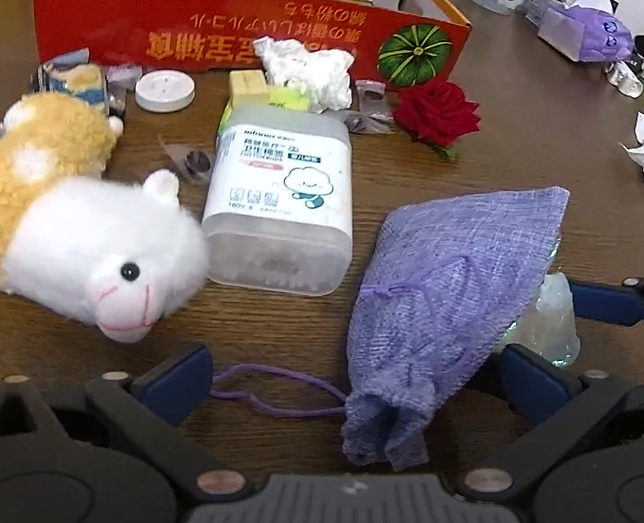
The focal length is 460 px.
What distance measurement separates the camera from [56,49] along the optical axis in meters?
0.264

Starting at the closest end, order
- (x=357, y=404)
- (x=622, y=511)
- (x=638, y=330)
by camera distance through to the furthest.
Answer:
(x=622, y=511), (x=357, y=404), (x=638, y=330)

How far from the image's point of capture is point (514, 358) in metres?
0.126

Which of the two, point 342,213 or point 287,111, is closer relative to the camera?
point 342,213

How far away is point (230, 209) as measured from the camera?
0.589 feet

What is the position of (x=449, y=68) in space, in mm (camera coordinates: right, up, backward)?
(103, 157, -341)

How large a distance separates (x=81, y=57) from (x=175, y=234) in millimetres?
196

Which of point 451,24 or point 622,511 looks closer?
point 622,511

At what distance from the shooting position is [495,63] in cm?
47.2

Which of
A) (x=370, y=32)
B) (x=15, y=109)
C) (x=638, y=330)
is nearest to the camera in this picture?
(x=15, y=109)

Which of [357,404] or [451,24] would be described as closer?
[357,404]

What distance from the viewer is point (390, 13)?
29.2 cm

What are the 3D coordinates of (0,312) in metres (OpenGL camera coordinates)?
(-0.145, -0.025, -0.168)

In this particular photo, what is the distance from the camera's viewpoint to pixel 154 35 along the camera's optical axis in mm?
277

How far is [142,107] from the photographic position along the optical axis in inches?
10.71

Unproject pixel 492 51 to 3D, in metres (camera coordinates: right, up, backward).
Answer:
(0.210, 0.261, -0.499)

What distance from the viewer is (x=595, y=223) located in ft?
1.011

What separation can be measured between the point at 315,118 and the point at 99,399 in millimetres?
180

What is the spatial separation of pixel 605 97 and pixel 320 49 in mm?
454

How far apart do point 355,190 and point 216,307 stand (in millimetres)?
113

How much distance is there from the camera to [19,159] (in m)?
0.149

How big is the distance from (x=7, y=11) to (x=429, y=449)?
530 mm

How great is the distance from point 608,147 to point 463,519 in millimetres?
485
